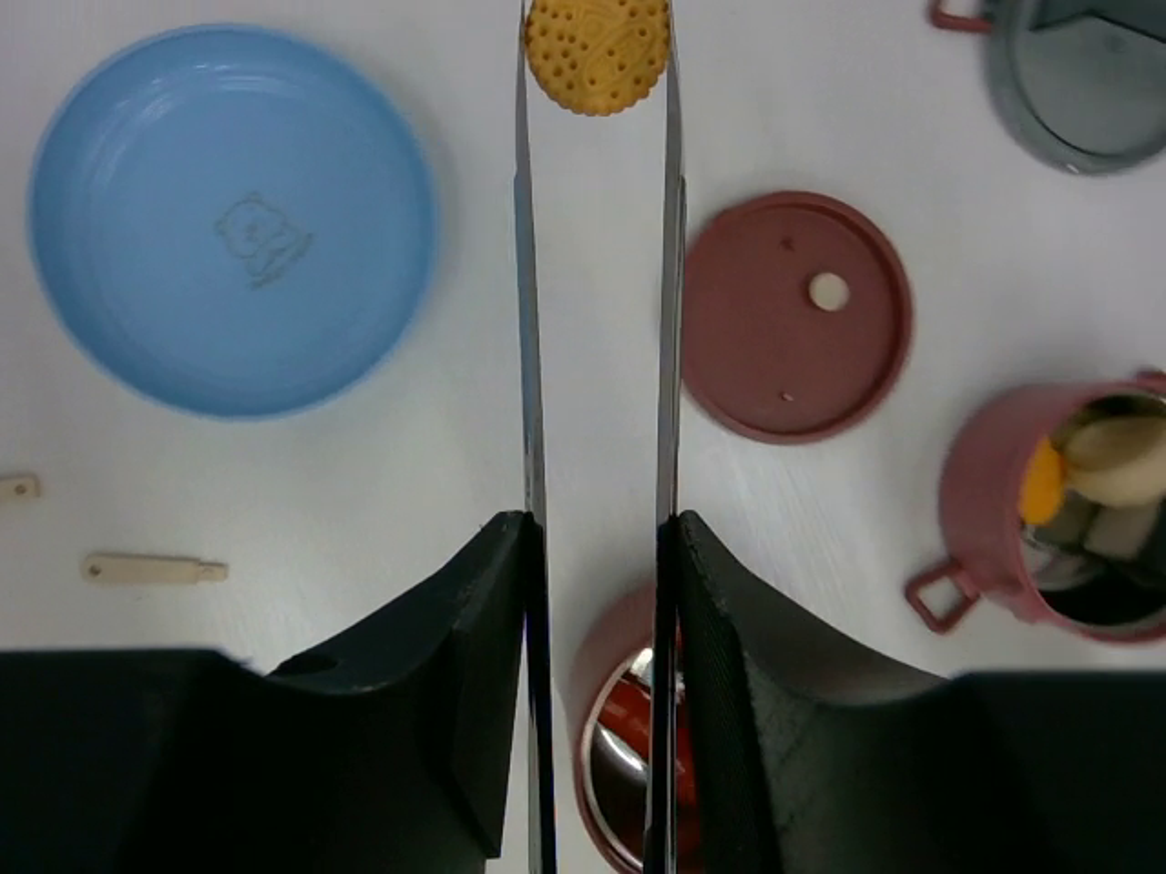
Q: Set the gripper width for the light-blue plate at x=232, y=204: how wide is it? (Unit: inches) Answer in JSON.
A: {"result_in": 7.7}
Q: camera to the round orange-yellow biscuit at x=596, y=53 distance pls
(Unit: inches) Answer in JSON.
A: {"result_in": 9.0}
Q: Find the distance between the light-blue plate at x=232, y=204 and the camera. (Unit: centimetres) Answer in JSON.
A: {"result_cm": 37.6}
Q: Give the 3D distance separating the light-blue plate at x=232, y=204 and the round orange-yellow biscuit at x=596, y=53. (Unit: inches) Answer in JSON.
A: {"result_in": 9.6}
